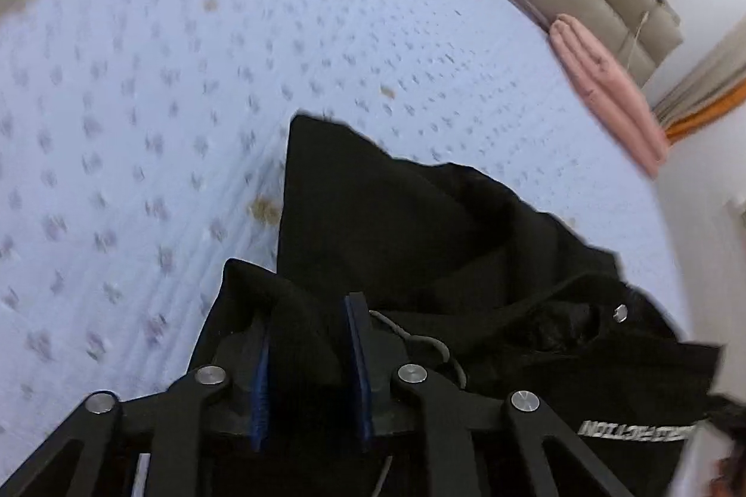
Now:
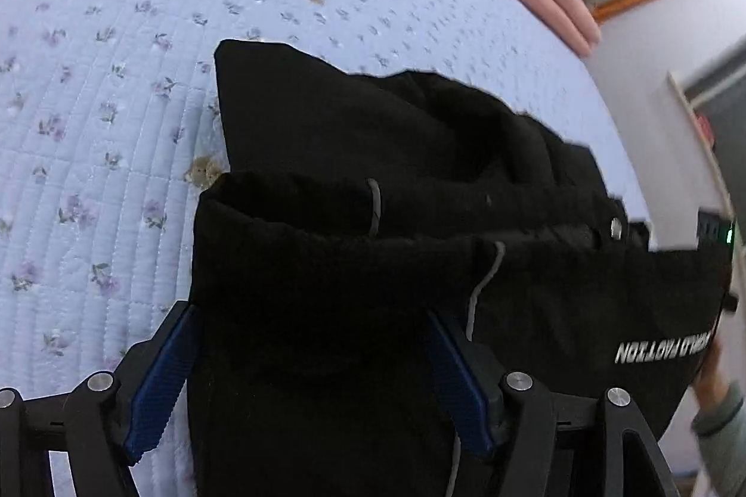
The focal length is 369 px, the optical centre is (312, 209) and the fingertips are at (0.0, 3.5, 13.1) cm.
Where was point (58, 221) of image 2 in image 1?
[144, 216]
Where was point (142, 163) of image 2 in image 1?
[218, 190]
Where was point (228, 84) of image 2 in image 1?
[295, 148]
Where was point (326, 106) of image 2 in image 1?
[368, 179]
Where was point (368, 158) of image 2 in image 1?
[393, 225]
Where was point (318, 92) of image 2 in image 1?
[363, 167]
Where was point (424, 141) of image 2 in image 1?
[440, 219]
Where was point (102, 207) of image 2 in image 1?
[179, 211]
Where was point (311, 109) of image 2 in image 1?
[355, 179]
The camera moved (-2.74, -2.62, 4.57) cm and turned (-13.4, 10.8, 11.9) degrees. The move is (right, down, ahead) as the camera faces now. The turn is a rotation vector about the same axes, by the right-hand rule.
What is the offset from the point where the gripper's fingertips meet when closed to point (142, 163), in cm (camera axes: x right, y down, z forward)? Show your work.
Same point in image 1: (218, 190)
Lens distortion: too large to triangulate
Depth ≈ 18.4 cm
Right of the camera ≈ -9.2 cm
Down from the camera ≈ -2.5 cm
Offset = (right, down, depth) − fingertips = (-9.2, -2.5, 18.4) − (0.0, 3.5, 13.1) = (-9.2, -6.0, 5.3) cm
Between the fingers? no
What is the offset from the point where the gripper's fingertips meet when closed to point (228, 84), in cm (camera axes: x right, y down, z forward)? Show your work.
Same point in image 1: (295, 148)
Lens distortion: too large to triangulate
Depth ≈ 18.2 cm
Right of the camera ≈ -4.4 cm
Down from the camera ≈ -6.5 cm
Offset = (right, down, depth) − fingertips = (-4.4, -6.5, 18.2) − (0.0, 3.5, 13.1) = (-4.4, -10.0, 5.1) cm
Between the fingers? no
